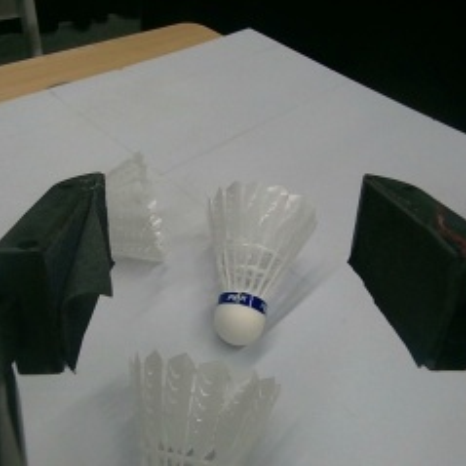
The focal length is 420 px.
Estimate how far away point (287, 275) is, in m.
0.258
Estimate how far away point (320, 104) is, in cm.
42.1
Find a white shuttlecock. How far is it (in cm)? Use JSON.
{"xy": [264, 217], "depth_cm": 21.9}
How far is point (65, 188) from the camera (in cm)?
10.1
